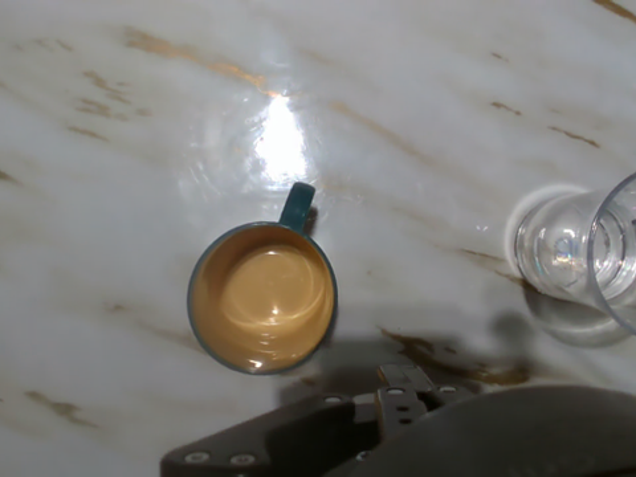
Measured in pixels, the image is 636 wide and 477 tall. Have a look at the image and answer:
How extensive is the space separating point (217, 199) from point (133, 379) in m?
0.143

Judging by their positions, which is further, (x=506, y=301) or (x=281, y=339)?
(x=506, y=301)

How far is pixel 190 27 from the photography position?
42.3cm

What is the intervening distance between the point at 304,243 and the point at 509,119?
0.186m

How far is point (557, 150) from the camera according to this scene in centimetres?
43.2

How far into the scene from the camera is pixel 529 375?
43.5 cm

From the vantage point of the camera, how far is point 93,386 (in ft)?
1.393

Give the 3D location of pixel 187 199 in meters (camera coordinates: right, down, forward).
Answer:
(-0.093, -0.028, 0.425)

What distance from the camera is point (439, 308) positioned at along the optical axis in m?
0.432

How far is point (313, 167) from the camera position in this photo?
0.427 meters

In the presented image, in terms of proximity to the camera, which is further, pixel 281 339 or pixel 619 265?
pixel 619 265

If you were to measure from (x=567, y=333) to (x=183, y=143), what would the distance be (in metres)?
0.306

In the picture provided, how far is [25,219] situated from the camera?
0.421 m

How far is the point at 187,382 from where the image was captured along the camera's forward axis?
42.7 cm

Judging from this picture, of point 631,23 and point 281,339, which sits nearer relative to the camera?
point 281,339

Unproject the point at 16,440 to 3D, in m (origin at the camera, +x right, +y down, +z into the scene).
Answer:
(-0.215, 0.144, 0.423)

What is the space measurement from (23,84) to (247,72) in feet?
0.519

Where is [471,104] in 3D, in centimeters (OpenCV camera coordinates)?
(10.8, -9.5, 43.0)

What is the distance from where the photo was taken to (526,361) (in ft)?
1.425

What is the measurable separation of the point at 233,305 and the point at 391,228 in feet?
0.410

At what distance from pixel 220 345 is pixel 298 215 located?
0.088 meters
